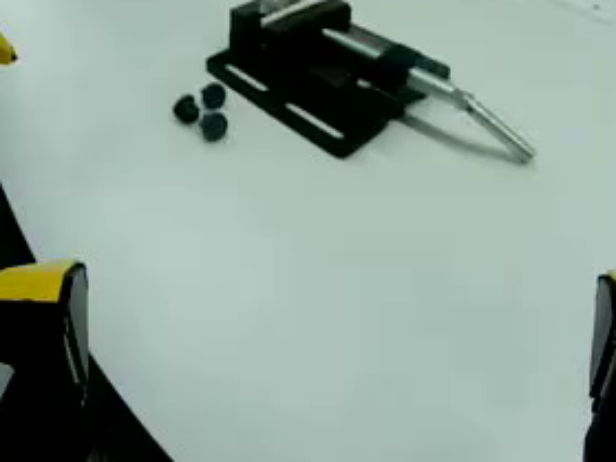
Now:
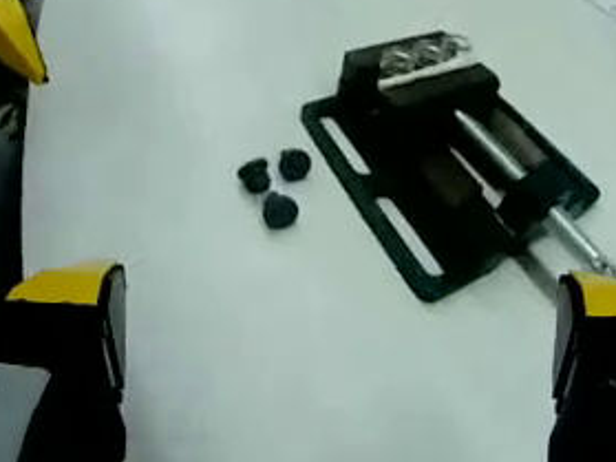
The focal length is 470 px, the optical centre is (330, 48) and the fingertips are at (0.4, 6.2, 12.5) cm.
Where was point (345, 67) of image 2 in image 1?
[233, 21]
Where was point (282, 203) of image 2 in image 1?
[214, 119]
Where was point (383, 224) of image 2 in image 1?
[292, 117]
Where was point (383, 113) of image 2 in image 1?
[269, 45]
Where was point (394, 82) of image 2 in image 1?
[272, 19]
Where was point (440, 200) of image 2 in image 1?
[327, 85]
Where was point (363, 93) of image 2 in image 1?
[251, 38]
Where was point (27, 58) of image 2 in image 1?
out of view
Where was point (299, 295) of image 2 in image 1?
[240, 178]
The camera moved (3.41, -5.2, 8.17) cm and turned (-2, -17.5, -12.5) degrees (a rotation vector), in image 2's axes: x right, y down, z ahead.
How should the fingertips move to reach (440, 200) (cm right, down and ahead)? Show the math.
Same point in image 1: (327, 85)
Lens distortion: too large to triangulate
Estimated depth ≈ 22.2 cm
Right of the camera ≈ 5.5 cm
Down from the camera ≈ 7.6 cm
From the fingertips = (right, down, depth) - fingertips = (5.5, 7.6, 22.2) - (0.4, 6.2, 12.5) = (5.1, 1.4, 9.7) cm
Between the fingers? no
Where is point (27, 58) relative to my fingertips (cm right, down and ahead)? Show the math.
Same point in image 1: out of view, so can't triangulate
Estimated depth ≈ 18.0 cm
Right of the camera ≈ -13.7 cm
Down from the camera ≈ 0.4 cm
From the fingertips = (right, down, depth) - fingertips = (-13.7, 0.4, 18.0) - (0.4, 6.2, 12.5) = (-14.1, -5.8, 5.5) cm
Between the fingers? no
